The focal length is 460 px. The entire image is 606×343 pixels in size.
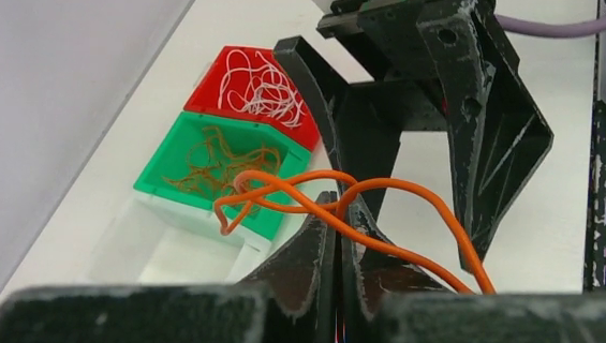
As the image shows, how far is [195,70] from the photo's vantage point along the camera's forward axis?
79.0 cm

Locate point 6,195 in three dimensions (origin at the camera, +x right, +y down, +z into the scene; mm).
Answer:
(-410, 32, 685)

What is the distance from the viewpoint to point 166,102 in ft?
2.532

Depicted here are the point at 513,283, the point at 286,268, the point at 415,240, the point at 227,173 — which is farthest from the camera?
the point at 227,173

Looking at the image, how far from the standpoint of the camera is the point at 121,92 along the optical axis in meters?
0.824

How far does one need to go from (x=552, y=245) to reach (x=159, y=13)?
766mm

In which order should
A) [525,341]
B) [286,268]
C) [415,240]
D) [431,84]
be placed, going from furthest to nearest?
[415,240], [431,84], [286,268], [525,341]

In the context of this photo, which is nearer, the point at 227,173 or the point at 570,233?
the point at 570,233

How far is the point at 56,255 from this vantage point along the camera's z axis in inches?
26.56

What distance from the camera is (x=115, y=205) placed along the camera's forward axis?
2.257 ft

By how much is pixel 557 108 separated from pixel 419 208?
20.7 cm

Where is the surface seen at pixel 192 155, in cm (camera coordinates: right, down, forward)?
(-14.5, -2.2, 63.3)

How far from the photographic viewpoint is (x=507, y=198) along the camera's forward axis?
0.219 metres

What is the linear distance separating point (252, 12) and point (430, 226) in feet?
1.722

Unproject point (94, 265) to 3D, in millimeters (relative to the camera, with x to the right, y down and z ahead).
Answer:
(-230, 103, 546)

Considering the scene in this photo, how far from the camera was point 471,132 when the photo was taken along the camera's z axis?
19.3cm

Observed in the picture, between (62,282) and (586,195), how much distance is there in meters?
0.648

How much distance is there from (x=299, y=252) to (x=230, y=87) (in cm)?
58.2

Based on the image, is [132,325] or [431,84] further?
[431,84]

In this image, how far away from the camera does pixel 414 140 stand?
570 mm

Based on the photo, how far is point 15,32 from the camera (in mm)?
661

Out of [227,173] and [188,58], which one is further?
[188,58]

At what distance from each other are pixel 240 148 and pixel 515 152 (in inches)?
17.48
